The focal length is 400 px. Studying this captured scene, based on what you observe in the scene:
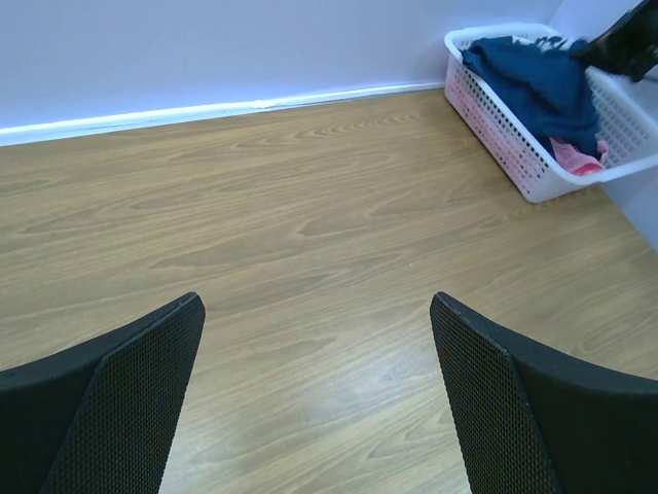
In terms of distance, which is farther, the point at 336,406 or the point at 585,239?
the point at 585,239

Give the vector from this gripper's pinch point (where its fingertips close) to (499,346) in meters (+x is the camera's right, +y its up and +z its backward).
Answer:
(0.045, -0.003, 0.058)

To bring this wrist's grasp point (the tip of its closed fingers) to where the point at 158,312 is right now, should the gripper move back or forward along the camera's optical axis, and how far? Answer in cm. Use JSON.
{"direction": "back", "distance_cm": 2.6}

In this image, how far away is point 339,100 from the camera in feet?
2.284

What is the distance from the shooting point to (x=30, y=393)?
0.065 metres

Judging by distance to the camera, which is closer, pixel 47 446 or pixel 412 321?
pixel 47 446

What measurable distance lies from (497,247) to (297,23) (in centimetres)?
43.5

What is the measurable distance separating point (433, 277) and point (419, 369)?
0.130 m

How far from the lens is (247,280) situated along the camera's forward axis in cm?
49.2

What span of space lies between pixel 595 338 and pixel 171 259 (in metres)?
0.567

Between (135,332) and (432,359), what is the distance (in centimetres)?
43.1

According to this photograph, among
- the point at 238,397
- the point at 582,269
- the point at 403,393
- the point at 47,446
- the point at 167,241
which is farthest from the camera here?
the point at 582,269

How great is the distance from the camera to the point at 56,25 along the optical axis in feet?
1.513

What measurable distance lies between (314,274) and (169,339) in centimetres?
39.5

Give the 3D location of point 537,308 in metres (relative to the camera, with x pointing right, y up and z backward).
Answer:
(0.282, -0.077, -0.549)

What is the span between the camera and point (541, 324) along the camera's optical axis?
0.536 meters

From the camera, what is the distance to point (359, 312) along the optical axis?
497 mm

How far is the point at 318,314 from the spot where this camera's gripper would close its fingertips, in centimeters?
34.1

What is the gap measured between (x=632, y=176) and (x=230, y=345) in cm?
72.7

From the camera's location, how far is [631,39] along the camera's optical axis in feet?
1.605

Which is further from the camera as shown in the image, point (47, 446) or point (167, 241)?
point (167, 241)

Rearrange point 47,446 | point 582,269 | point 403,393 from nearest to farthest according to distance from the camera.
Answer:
1. point 47,446
2. point 403,393
3. point 582,269

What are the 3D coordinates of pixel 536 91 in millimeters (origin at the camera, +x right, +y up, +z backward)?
(320, 252, -625)

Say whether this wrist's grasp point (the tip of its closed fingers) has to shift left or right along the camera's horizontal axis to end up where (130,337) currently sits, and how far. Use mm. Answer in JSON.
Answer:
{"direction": "left", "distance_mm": 44}

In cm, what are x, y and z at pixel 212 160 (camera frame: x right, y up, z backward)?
(-17.2, 13.2, -57.7)

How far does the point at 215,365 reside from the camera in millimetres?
434

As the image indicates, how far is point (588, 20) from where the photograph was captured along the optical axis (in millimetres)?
705
